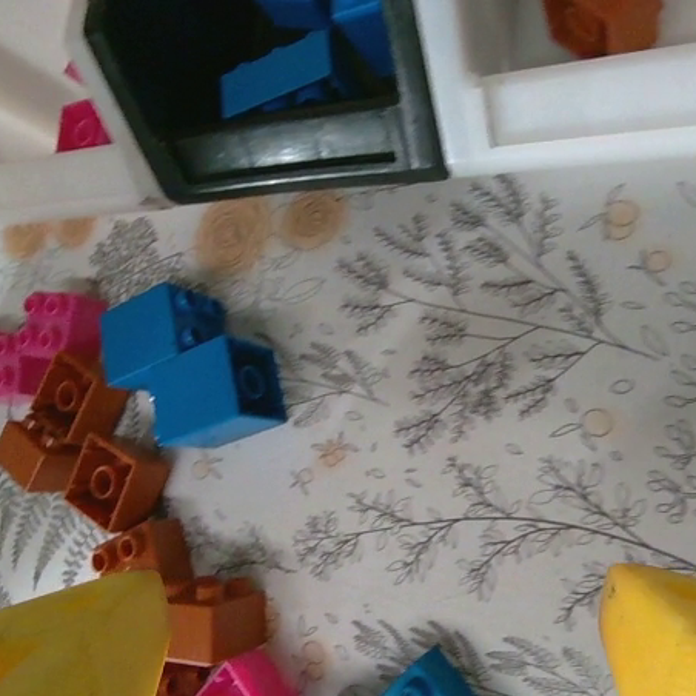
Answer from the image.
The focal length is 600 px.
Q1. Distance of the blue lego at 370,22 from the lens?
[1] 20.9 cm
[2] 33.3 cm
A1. [1]

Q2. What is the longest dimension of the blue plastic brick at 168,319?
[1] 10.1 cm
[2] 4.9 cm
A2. [2]

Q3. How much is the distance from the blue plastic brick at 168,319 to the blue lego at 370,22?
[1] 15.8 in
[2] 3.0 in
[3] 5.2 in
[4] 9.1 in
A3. [3]

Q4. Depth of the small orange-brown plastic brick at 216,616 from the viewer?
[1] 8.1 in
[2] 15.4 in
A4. [1]

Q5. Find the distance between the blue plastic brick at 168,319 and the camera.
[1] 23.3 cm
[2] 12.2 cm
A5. [1]

